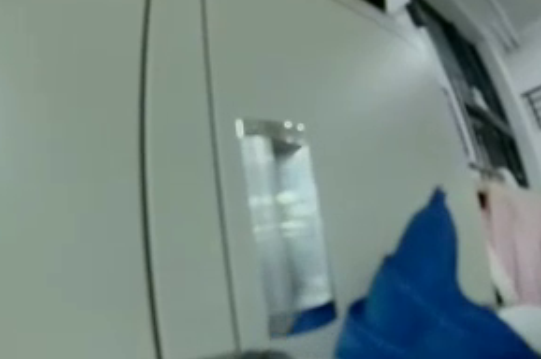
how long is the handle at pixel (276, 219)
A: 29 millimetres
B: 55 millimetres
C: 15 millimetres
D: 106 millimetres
D: 106 millimetres
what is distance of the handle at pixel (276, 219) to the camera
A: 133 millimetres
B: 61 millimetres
A: 133 millimetres
